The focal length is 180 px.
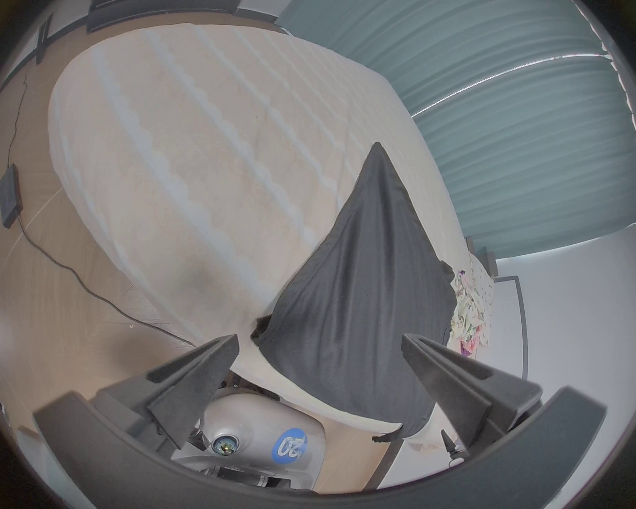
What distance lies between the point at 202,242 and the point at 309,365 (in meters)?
0.151

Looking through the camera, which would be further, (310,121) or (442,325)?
(442,325)

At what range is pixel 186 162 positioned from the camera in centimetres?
11.5

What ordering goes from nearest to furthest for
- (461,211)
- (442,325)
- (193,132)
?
(193,132) < (442,325) < (461,211)

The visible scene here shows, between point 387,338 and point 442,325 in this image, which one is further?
point 442,325

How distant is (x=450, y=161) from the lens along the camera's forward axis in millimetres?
1201

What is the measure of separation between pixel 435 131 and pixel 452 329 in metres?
1.488

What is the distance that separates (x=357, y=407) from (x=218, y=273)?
0.816ft

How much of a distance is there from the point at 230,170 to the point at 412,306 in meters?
0.370

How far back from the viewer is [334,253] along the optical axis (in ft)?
0.681

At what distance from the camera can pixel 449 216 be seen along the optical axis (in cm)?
89.1

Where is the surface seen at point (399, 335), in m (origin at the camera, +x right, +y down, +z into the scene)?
(0.140, 0.141, 0.277)

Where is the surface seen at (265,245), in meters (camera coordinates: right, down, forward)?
(-0.047, -0.008, 0.156)

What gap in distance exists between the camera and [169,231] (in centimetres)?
10.6

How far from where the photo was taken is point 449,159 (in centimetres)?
119.9

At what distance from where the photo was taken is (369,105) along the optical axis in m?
0.432

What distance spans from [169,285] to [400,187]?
43.8 cm

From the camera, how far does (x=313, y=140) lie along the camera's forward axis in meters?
0.224

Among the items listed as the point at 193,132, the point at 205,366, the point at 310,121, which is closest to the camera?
the point at 205,366

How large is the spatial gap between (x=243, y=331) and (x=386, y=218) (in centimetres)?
28.0

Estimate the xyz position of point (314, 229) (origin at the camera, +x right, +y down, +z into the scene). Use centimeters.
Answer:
(-0.4, -2.8, 19.7)

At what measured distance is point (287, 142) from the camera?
0.628 ft

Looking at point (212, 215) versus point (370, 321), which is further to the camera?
point (370, 321)
